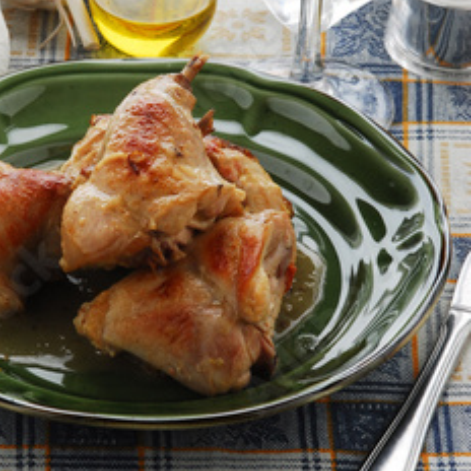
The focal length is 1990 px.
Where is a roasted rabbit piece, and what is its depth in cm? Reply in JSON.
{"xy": [204, 305], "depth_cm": 83.2}
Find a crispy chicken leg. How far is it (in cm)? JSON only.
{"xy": [147, 181], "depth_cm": 84.2}
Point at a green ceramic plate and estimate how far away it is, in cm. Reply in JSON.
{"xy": [39, 352], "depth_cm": 86.4}
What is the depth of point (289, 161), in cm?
96.1
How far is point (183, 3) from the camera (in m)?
1.08
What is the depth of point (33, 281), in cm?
88.8
